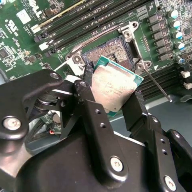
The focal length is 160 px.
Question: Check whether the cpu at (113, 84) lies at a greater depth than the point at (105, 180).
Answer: yes

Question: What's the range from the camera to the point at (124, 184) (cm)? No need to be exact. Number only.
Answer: 6

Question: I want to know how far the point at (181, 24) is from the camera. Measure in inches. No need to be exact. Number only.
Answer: 7

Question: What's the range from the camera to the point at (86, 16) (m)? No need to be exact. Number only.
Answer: 0.18

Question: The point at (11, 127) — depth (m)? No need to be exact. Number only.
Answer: 0.06

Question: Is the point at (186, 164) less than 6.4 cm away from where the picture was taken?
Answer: no

